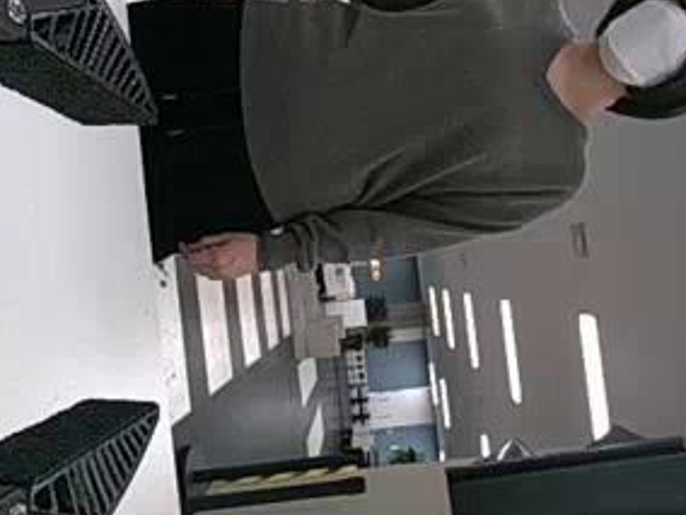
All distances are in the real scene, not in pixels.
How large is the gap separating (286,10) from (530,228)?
15.812 feet

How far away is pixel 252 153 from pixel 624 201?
10.394 feet

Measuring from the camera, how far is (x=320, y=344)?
22.250 ft

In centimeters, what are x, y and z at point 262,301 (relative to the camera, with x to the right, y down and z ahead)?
(-75.0, 40.4, 487.5)

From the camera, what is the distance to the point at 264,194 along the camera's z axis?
854mm

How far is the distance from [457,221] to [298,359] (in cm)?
607.4

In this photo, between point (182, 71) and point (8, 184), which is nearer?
point (8, 184)

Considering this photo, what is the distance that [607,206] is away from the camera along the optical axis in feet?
11.684

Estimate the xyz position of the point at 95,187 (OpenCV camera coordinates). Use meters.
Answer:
(-0.241, -0.068, 0.511)

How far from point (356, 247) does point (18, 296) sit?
1.896 ft

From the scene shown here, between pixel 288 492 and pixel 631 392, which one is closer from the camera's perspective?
pixel 288 492

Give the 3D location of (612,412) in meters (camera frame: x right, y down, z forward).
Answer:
(1.975, 1.136, 3.811)

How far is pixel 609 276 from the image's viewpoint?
11.965ft

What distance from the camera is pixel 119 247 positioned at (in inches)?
21.58

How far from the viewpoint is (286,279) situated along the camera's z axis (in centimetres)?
651.5

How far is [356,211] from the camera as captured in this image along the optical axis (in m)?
0.892

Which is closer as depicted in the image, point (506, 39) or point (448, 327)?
point (506, 39)

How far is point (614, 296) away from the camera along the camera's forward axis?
3.598 meters

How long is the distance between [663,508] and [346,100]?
1.432m

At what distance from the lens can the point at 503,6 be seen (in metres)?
0.834

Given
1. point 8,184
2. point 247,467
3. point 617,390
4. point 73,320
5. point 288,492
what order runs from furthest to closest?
point 617,390
point 247,467
point 288,492
point 73,320
point 8,184

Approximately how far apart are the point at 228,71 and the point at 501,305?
6435 mm

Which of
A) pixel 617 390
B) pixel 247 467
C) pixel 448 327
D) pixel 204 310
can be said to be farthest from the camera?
pixel 448 327
